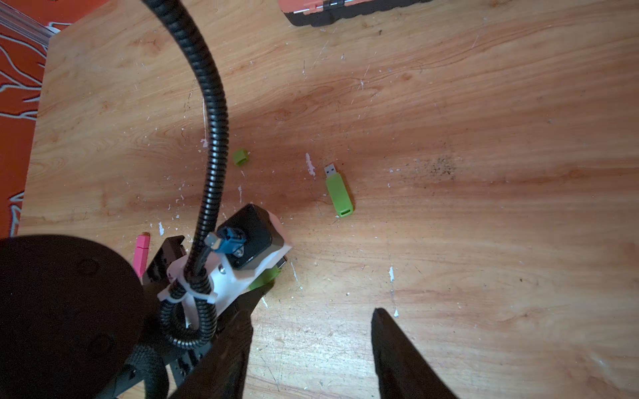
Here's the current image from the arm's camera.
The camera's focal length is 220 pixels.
- If I tell a helper to swap the green cap at [240, 157] with the loose green drive, in which direction would they carry the loose green drive across the image, left or right?
- Left.
- A vertical partition drawn in the image halfway between the loose green drive and the green cap at [240, 157] splits the picture in two. Which part holds the green cap at [240, 157]: left or right?
- Left.
